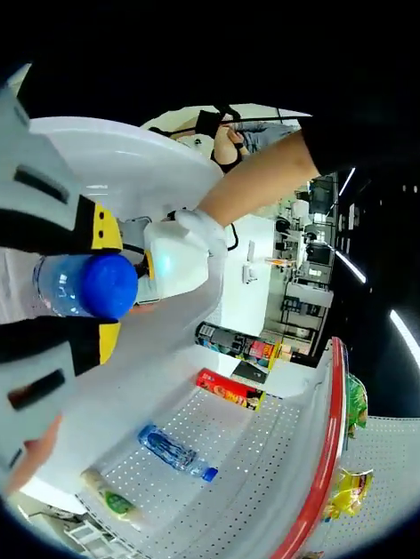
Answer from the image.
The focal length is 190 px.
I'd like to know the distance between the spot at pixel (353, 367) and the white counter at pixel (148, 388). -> ~415.7 centimetres
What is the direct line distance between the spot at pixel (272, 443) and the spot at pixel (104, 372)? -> ~49.2 centimetres
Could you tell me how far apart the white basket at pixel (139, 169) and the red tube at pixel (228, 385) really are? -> ~57.1 centimetres
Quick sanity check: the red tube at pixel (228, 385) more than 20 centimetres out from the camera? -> yep
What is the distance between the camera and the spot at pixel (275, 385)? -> ~258.1 centimetres
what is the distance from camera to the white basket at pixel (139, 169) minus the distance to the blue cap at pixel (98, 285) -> ~18.3 centimetres
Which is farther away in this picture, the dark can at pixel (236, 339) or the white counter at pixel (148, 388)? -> the dark can
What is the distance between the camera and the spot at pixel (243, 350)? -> ~39.7 centimetres
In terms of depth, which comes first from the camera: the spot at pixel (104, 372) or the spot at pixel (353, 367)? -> the spot at pixel (104, 372)
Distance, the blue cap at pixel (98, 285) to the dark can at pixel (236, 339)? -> ~37.5 centimetres
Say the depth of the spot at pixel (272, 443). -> ~36.0 centimetres
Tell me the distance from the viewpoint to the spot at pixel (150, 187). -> ~38.1 centimetres
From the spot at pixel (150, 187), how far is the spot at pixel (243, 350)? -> ~43.2 centimetres
